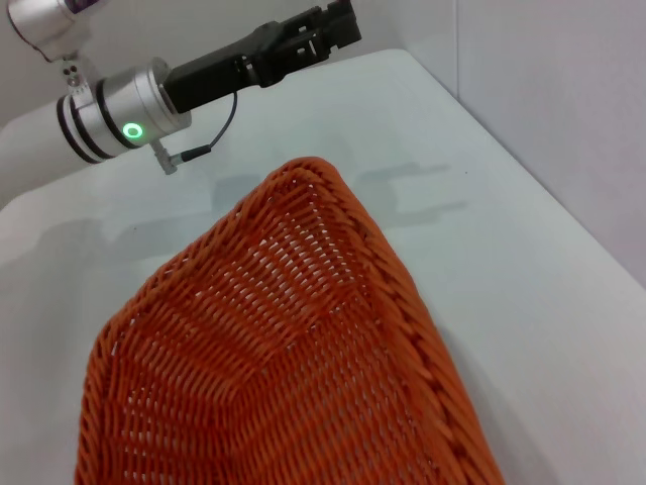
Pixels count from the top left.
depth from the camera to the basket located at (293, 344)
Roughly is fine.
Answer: 48 centimeters
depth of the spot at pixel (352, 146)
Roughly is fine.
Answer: 69 centimeters
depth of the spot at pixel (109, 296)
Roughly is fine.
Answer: 57 centimeters
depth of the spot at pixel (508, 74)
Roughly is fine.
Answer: 56 centimeters
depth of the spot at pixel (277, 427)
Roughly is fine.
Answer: 42 centimeters
